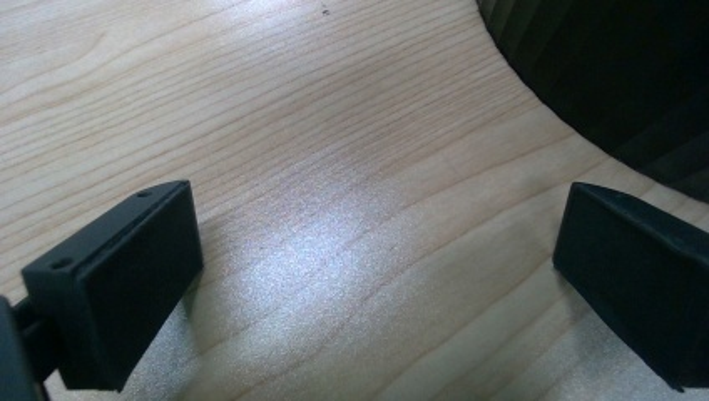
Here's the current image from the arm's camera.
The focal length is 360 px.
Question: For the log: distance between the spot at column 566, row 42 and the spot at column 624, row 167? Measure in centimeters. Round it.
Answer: around 4 centimeters

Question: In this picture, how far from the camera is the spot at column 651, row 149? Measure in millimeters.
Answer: around 99 millimeters

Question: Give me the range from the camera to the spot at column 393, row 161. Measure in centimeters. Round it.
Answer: around 11 centimeters

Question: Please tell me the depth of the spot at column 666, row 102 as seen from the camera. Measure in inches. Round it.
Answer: around 3 inches

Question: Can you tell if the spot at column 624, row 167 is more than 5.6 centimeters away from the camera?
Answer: yep

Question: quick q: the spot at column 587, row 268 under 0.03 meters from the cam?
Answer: nope

